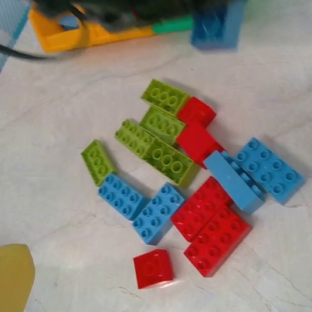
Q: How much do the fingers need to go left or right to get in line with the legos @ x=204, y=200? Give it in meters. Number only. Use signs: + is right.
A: 0.024
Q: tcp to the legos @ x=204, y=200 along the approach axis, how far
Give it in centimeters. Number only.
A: 18.3
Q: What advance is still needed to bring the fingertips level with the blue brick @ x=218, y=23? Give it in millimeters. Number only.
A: 153
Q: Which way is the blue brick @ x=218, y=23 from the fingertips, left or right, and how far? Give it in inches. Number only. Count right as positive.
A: 1.0
